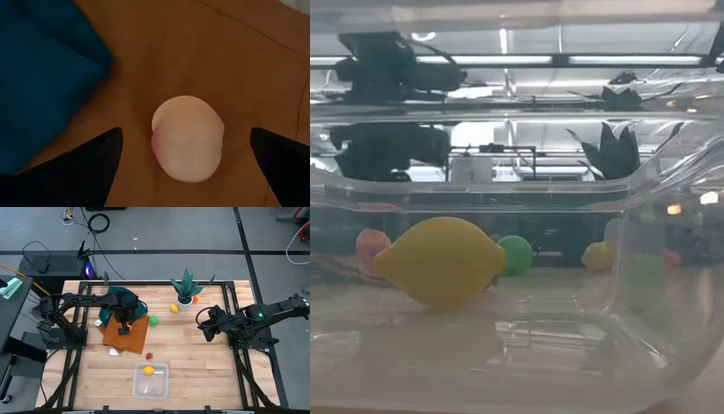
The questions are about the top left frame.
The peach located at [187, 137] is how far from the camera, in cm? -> 11.6
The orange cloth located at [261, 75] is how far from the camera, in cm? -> 15.3
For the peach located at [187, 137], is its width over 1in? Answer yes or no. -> yes
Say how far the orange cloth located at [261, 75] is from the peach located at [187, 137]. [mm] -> 87
